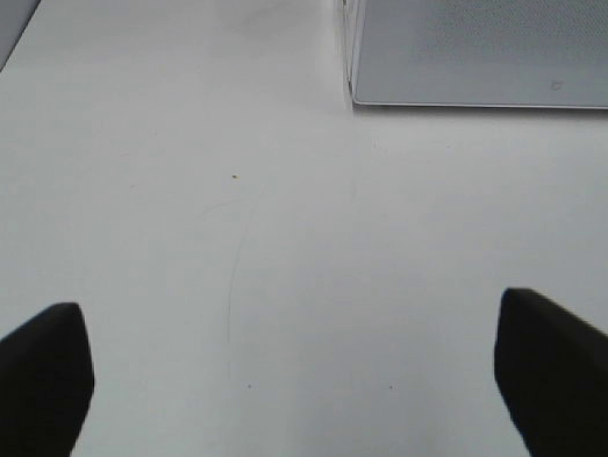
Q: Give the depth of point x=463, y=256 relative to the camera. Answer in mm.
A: 437
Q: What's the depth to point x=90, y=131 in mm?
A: 517
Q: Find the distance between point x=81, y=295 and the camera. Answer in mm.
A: 410
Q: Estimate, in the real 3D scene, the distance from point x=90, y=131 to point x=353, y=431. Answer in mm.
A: 348
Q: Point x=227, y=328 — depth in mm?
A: 395
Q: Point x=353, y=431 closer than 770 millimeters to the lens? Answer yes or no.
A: Yes.
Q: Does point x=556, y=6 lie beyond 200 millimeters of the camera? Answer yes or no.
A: Yes.
